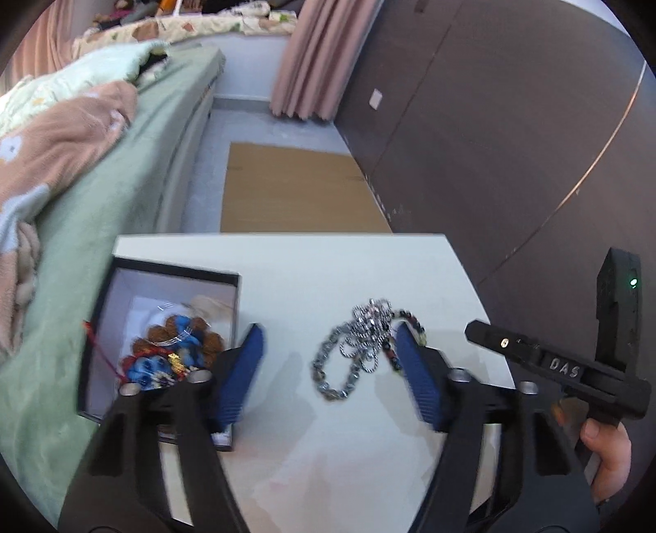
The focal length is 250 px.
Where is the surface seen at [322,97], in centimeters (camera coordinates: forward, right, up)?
(135.9, -3.9, 105.2)

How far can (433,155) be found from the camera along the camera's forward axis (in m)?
0.811

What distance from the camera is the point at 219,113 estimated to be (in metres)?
1.291

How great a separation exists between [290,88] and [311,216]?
0.888m

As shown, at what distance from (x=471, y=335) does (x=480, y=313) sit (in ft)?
0.526

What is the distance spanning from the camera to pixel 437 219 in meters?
0.825

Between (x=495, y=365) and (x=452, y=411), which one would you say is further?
(x=495, y=365)

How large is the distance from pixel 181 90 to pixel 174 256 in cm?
57.7

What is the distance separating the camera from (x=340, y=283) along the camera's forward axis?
263 millimetres

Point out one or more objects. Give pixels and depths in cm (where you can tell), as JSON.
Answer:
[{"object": "limp silver chain", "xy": [352, 352]}, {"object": "box", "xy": [172, 279], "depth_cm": 16.1}, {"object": "table", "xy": [328, 267], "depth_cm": 27.1}]

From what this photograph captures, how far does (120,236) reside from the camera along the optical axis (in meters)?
0.203

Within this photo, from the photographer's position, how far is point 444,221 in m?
0.795

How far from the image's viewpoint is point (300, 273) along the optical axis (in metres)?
0.255

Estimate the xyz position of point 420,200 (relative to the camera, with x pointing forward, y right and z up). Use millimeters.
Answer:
(901, 351, 237)

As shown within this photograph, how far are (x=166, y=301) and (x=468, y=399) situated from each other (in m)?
0.222

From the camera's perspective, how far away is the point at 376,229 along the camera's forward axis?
1.036 meters

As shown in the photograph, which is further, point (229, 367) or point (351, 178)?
point (351, 178)

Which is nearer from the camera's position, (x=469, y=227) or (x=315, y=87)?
(x=469, y=227)
